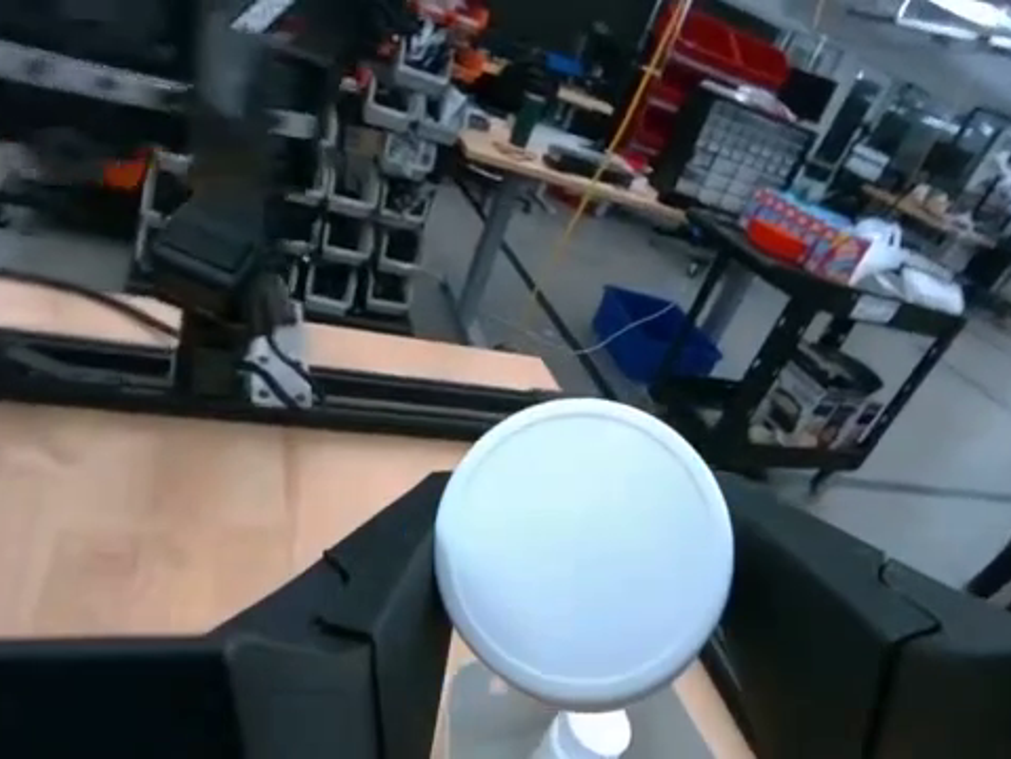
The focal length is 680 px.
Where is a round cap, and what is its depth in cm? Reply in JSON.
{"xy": [584, 526], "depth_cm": 7.8}
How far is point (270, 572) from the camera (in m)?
0.454
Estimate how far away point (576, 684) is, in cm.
7.4
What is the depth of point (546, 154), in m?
2.314
